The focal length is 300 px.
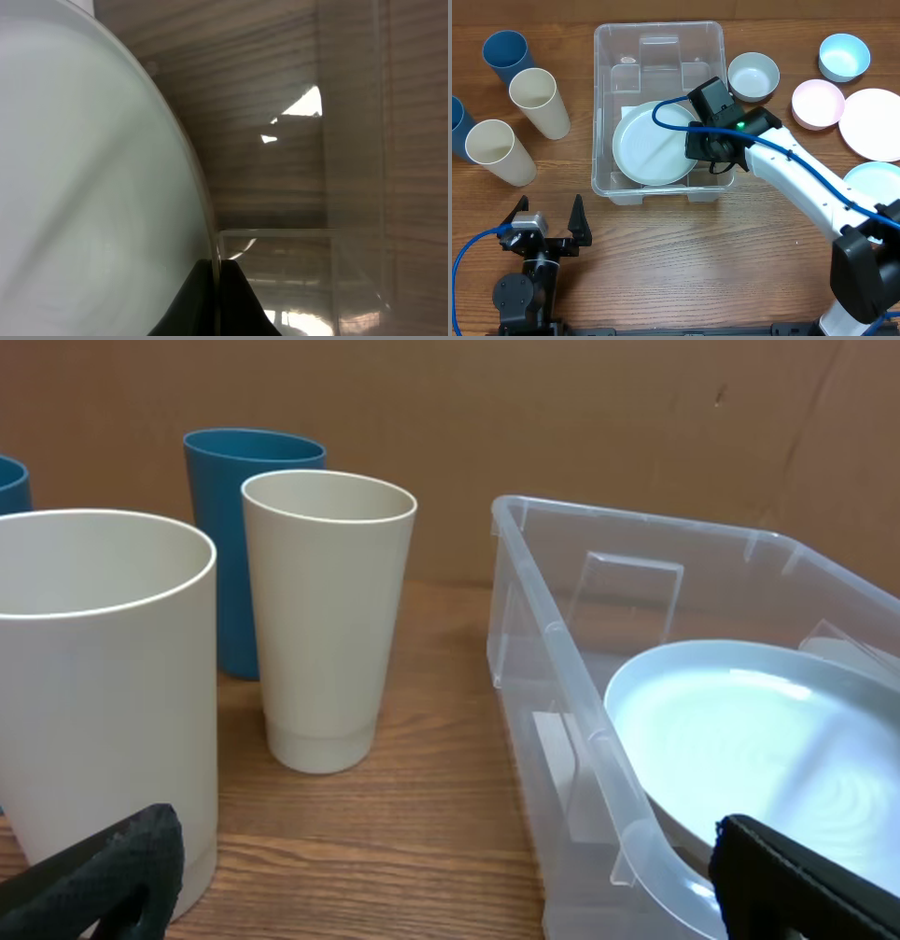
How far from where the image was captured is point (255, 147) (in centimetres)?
19.3

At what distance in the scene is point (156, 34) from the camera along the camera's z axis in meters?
0.200

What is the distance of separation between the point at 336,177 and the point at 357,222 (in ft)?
0.097

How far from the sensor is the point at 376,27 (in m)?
0.171

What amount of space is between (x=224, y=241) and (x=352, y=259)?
7.9 centimetres

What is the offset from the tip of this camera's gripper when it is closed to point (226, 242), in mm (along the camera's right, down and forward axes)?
(5, 15, 108)

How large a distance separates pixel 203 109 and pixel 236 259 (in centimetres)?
10.2

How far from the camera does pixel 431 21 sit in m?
0.165

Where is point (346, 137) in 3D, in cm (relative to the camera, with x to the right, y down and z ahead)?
(7.2, -1.8, 18.0)

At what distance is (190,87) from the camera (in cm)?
19.8

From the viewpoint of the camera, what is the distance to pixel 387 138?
6.88 inches

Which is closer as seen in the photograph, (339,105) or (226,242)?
(339,105)

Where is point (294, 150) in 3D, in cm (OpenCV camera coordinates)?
(4.3, -1.1, 18.7)

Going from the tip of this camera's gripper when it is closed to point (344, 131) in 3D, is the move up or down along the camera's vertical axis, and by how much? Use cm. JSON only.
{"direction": "up", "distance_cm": 5.6}

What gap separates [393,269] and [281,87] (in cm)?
12.6

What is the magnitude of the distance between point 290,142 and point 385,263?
91 mm

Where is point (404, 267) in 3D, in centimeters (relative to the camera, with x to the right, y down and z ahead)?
(10.5, 5.8, 17.9)

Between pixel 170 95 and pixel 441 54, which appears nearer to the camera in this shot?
pixel 441 54

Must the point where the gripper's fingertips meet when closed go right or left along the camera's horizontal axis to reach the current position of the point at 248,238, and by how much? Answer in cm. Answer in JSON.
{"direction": "right", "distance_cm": 2.0}

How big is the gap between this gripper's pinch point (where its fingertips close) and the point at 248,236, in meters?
0.106

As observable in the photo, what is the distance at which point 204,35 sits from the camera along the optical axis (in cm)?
19.3

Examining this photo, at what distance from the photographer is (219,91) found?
0.194 meters

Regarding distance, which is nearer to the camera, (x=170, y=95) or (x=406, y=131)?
(x=406, y=131)

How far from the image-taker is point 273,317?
7.84 inches

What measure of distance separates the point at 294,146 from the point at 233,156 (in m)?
0.038
